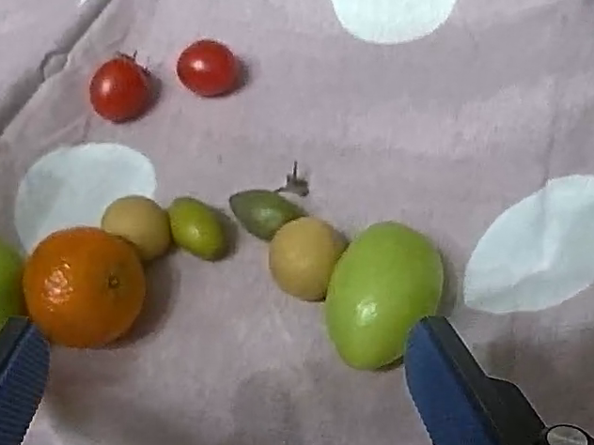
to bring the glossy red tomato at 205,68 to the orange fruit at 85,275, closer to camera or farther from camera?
closer
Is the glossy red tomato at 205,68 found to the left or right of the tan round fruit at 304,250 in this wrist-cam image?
left
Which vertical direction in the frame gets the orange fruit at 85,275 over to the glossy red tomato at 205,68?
up
